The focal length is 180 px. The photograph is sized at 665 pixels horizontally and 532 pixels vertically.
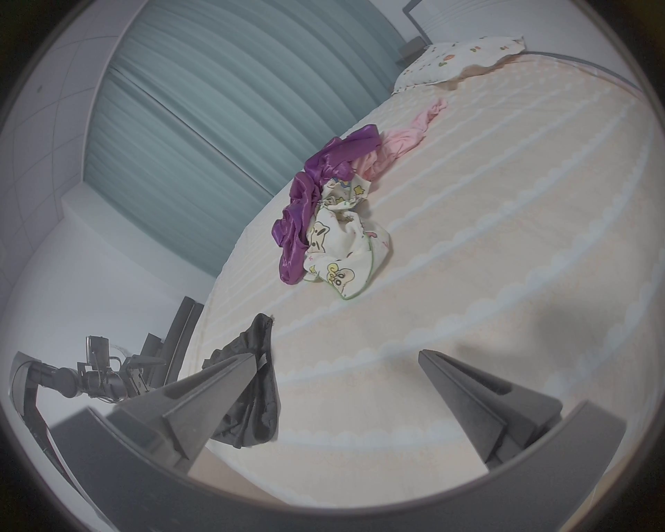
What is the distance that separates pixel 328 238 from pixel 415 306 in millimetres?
143

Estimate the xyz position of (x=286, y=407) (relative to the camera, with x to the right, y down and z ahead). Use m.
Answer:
(-0.058, 0.180, 0.189)

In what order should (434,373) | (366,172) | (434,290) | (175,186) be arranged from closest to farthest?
(434,373), (434,290), (366,172), (175,186)

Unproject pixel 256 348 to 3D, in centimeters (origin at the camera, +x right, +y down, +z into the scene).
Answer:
(-13.5, 14.7, 29.2)

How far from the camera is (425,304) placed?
0.15m

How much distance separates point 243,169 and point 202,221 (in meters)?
0.83

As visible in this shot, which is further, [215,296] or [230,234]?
[230,234]

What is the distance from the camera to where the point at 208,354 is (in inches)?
19.24

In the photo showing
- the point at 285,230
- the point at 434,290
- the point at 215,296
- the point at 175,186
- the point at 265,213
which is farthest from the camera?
the point at 175,186

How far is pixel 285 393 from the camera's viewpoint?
204 mm

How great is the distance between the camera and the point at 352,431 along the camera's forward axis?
12.7 centimetres

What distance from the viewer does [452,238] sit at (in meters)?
0.17

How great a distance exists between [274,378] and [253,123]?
1.67 m

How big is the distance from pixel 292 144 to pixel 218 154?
2.237 ft

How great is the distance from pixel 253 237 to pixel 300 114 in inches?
40.77

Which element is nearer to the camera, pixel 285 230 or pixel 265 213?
pixel 285 230

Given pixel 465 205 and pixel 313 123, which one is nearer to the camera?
pixel 465 205

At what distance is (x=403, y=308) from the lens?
0.554 ft

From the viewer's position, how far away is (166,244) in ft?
6.13

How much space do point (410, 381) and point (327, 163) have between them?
1.127 ft

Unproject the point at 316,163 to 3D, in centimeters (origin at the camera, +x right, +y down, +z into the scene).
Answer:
(-2.9, -19.6, 31.3)

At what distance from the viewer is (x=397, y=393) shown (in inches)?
4.96

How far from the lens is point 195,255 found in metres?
2.05
